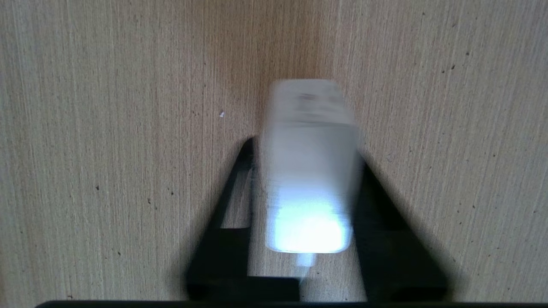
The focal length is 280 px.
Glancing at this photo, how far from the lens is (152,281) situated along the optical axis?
0.168 metres

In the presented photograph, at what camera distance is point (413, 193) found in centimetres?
15.8

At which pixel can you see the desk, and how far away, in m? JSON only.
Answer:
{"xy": [107, 128], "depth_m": 0.149}

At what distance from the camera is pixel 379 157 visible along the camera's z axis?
0.498 ft

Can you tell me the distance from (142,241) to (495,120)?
8.32 inches

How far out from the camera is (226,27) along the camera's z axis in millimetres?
134

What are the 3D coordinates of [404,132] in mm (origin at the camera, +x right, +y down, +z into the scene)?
(70, -14, 149)

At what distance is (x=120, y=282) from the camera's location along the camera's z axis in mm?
167

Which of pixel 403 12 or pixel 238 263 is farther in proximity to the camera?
pixel 403 12

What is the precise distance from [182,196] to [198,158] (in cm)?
2.5

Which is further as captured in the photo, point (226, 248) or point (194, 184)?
point (194, 184)

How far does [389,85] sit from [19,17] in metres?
0.182

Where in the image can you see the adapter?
(310, 171)

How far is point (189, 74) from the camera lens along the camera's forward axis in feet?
0.459

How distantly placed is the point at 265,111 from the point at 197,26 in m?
0.052

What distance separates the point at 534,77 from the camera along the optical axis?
14.8cm

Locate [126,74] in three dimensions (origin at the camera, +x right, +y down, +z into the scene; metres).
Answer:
(-0.075, -0.042, 0.140)

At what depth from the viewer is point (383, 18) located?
13.4cm

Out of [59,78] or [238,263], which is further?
[59,78]
